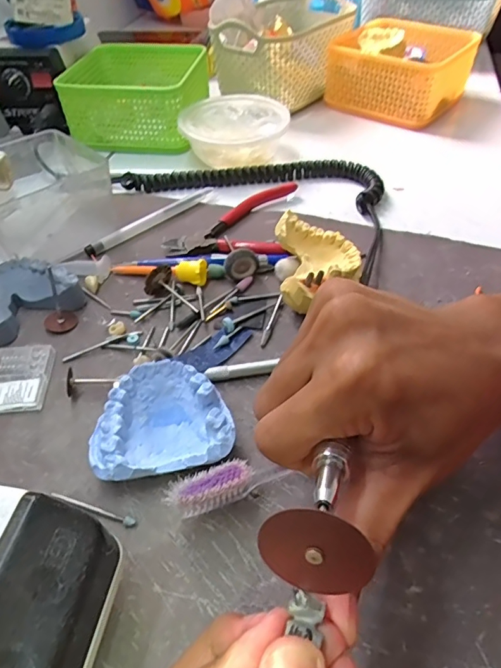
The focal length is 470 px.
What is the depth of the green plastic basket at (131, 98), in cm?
50.5
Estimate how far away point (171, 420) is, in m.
0.227
